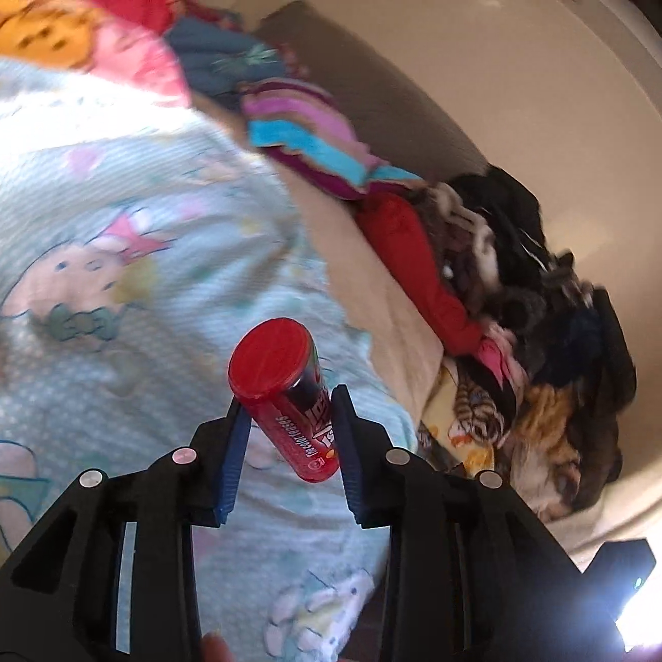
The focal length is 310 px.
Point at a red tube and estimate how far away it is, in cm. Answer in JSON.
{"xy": [288, 395], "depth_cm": 10.0}
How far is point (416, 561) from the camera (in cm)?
4.4
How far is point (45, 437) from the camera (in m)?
0.10
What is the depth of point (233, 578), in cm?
12.2
